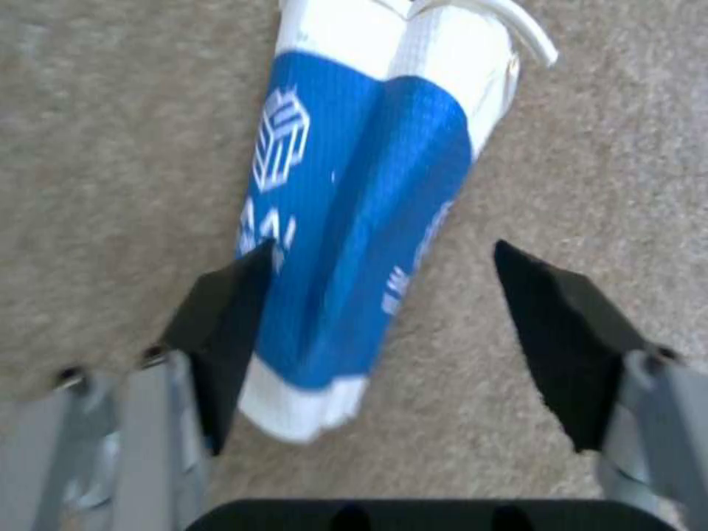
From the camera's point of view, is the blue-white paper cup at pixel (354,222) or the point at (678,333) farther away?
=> The point at (678,333).
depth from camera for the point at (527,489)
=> Roughly 9in.
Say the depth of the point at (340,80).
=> Roughly 6in.
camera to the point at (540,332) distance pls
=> Roughly 4in.
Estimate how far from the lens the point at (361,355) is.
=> Roughly 6in.
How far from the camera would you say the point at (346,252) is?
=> Roughly 6in.
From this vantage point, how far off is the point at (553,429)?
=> Roughly 9in.
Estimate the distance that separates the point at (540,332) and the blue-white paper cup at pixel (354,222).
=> Roughly 3in.
